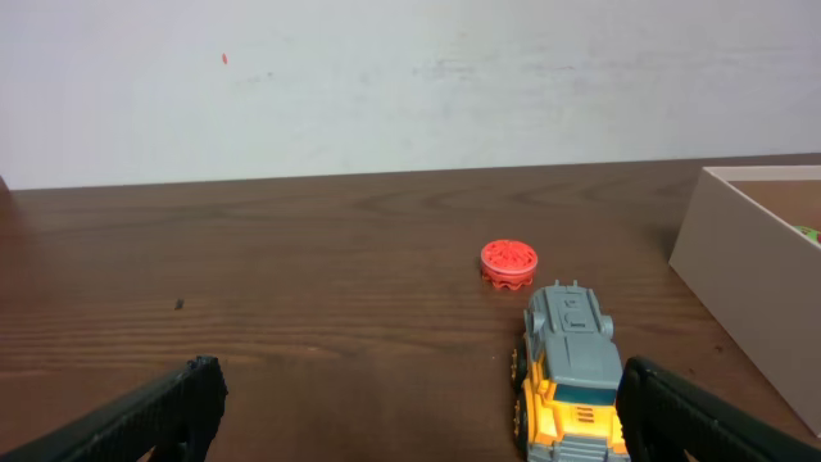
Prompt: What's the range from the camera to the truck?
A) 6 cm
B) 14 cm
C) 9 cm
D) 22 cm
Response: D

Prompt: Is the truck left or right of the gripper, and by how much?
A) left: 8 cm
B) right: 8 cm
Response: B

